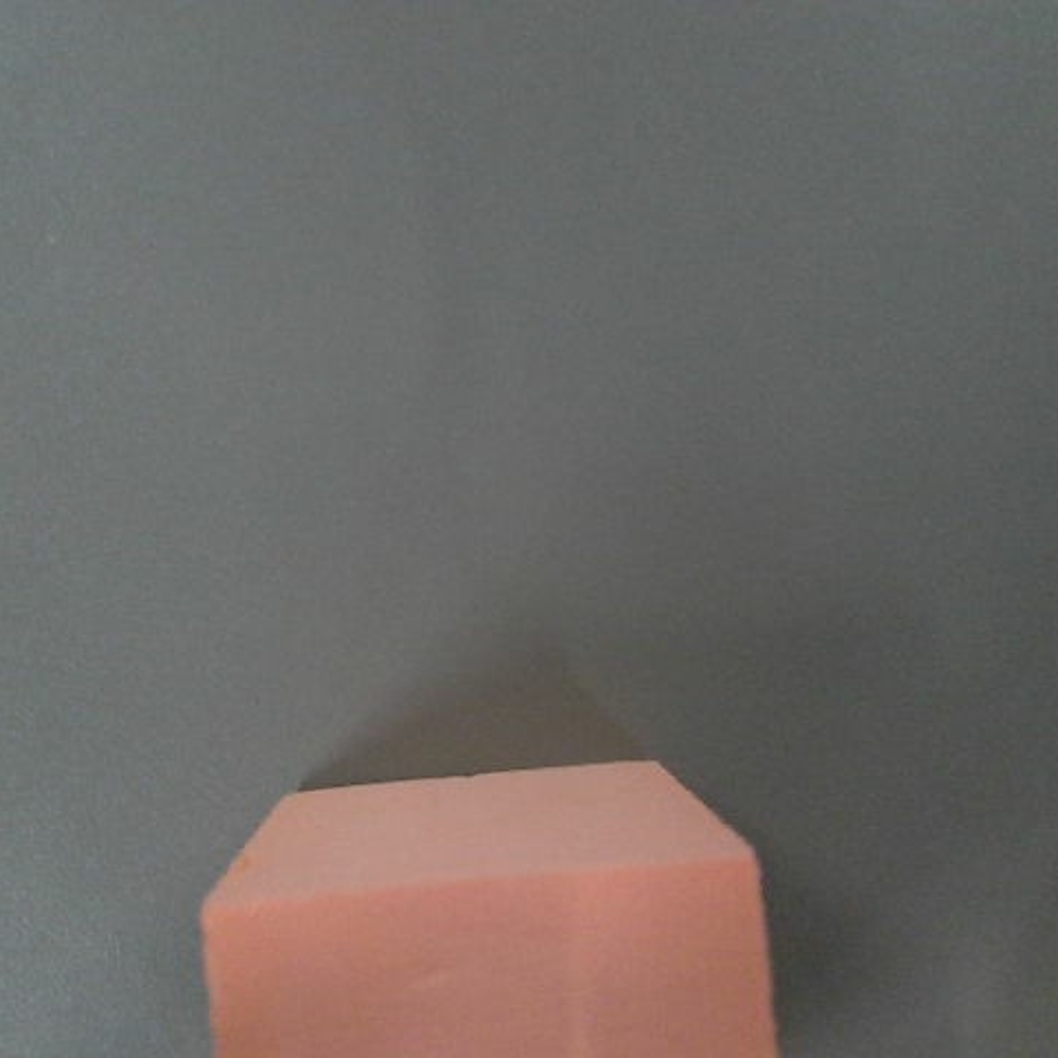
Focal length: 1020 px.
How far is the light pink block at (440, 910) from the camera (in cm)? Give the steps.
Real size ~ 6.3 cm
Endpoints: (203, 910), (761, 910)
Size in pixels = 761 - 203 = 558 px
Depth = focal length * real size / size in pixels = 1020 * 6.3 / 558 = 11.5 cm
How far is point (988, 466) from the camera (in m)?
0.174
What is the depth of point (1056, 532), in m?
0.172
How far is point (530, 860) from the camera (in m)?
0.121
